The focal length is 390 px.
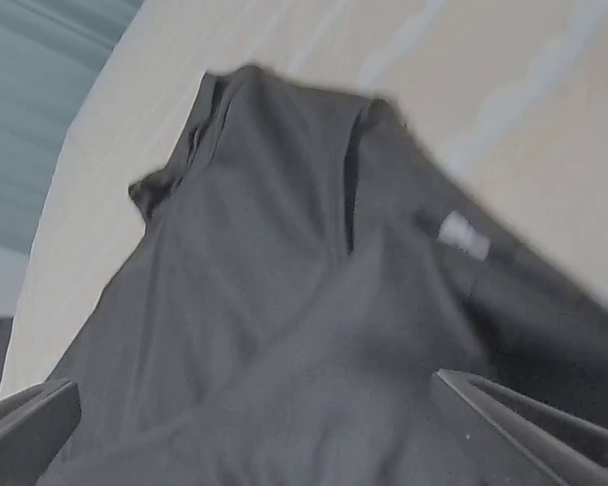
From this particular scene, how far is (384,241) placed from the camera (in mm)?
147

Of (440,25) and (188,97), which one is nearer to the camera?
(440,25)

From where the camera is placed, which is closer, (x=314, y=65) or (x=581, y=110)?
(x=581, y=110)

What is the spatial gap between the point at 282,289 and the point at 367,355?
0.064m

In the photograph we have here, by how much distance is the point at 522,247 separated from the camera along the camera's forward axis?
125mm

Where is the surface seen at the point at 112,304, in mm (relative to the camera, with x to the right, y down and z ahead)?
(-187, 65, 355)

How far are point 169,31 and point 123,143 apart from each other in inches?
8.83

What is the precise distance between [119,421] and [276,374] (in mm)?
187

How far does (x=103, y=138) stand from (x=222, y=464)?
2.316ft

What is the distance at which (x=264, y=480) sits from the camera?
0.532 feet

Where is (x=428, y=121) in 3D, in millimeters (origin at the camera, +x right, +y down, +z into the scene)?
(58, -54, 169)

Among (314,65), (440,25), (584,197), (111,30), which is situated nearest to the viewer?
(584,197)

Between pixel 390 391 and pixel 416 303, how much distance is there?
33 millimetres

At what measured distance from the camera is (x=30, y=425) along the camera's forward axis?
6.5 centimetres

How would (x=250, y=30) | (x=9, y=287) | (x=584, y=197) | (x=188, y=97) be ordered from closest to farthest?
1. (x=584, y=197)
2. (x=250, y=30)
3. (x=188, y=97)
4. (x=9, y=287)

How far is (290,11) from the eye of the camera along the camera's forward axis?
0.285 m

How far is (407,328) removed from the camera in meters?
0.135

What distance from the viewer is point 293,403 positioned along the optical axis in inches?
6.52

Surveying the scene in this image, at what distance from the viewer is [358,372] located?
0.147 meters

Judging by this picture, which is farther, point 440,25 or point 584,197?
point 440,25

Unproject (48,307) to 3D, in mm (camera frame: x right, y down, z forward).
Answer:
(-475, 134, 634)

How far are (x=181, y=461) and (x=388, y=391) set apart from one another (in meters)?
0.146

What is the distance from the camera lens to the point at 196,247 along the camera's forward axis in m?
0.266
